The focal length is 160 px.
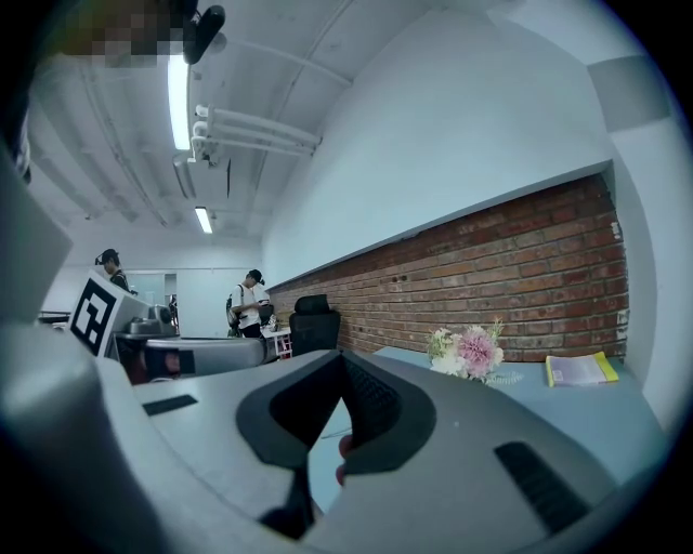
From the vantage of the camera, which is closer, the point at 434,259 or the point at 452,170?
the point at 452,170

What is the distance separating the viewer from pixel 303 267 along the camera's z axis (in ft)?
6.127

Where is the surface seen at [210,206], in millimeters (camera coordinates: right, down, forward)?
(-2664, -1306, 2562)

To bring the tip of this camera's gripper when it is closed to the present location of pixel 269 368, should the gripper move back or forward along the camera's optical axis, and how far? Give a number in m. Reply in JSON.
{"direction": "back", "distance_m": 0.036}

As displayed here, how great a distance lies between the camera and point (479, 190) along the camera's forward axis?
48.6 centimetres

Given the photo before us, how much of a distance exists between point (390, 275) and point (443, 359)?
0.804m

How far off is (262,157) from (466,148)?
255.1 centimetres

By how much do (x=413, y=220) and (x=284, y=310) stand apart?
9.791ft

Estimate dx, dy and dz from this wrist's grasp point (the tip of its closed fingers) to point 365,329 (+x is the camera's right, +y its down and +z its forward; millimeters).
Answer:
(163, 396, 1123)

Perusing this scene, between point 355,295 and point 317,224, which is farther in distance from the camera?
point 317,224

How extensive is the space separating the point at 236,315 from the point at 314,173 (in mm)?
2024

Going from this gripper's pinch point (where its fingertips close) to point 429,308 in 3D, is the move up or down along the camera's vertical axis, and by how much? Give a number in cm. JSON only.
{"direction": "down", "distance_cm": 14.7}

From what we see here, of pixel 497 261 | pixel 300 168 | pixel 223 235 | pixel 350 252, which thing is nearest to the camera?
pixel 497 261

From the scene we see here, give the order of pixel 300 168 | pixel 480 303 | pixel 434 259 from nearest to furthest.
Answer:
pixel 480 303, pixel 434 259, pixel 300 168

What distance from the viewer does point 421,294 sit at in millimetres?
854

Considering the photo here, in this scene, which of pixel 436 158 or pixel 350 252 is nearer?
pixel 436 158

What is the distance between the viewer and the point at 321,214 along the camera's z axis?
1511mm

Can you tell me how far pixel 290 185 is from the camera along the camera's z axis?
2.356 meters

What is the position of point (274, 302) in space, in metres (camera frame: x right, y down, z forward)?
(-1.720, 0.739, 3.747)

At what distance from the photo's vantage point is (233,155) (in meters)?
1.782

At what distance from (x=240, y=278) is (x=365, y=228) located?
416.1 cm

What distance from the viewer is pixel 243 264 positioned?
4.040m

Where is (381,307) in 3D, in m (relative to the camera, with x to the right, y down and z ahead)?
(0.250, 0.247, 1.096)

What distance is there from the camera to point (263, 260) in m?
4.265

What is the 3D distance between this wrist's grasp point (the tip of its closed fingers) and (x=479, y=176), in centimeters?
77.0

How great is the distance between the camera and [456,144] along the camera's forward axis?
521 mm

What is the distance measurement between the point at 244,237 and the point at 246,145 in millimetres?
3417
